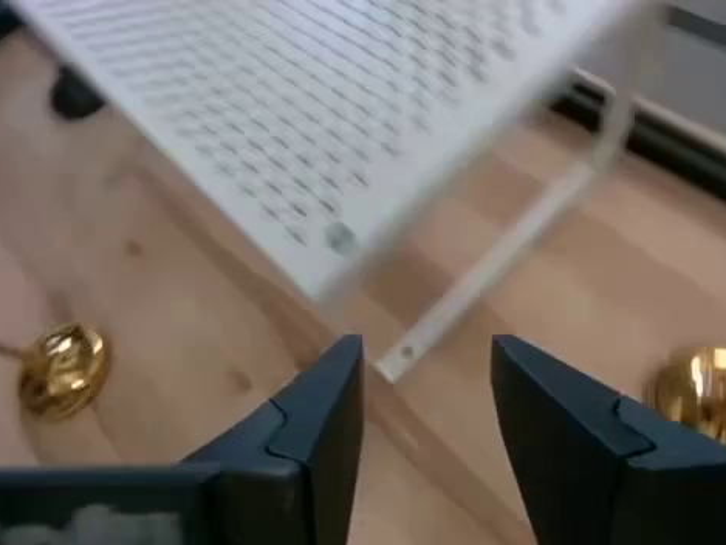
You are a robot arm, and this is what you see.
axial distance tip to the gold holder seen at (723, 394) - 4 inches
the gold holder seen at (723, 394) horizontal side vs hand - right
